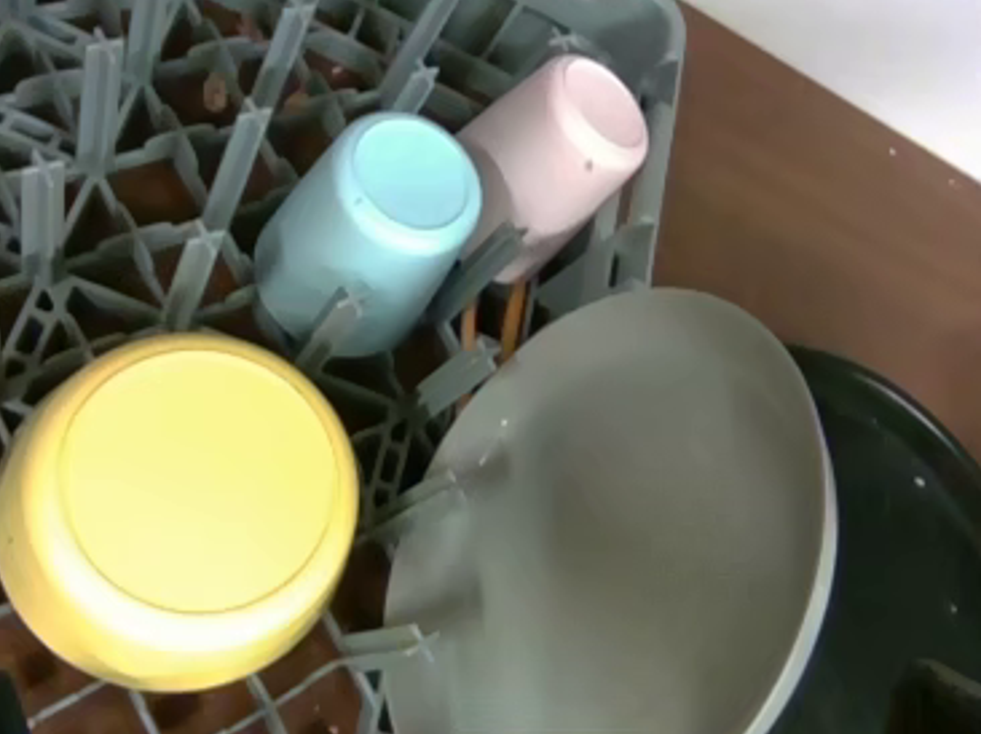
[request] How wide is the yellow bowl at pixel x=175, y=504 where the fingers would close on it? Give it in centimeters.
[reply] approximately 10.5 cm
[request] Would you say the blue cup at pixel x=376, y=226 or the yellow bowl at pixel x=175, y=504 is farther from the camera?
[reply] the blue cup
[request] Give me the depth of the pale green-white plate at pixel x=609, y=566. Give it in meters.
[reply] approximately 0.292 m
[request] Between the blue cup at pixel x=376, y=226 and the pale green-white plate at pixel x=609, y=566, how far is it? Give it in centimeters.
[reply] approximately 13.9 cm
